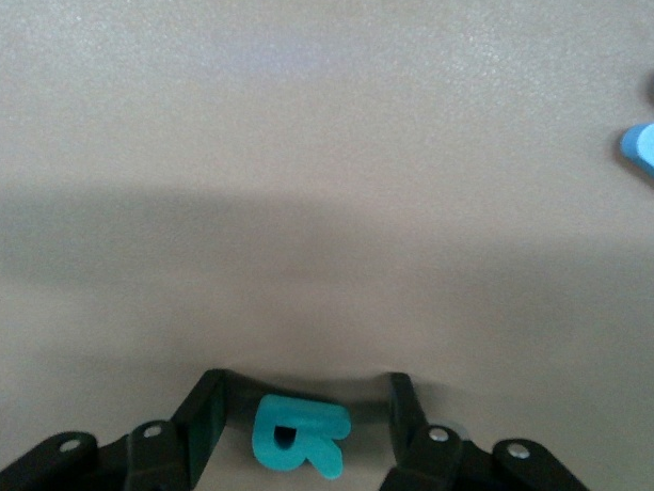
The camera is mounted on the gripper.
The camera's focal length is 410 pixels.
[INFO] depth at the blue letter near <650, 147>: 121 millimetres
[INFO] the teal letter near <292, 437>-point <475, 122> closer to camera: point <475, 122>
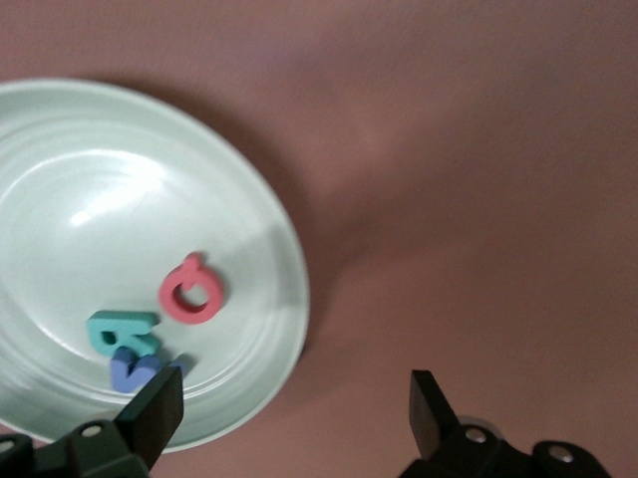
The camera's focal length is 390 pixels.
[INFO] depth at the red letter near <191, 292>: 208 millimetres
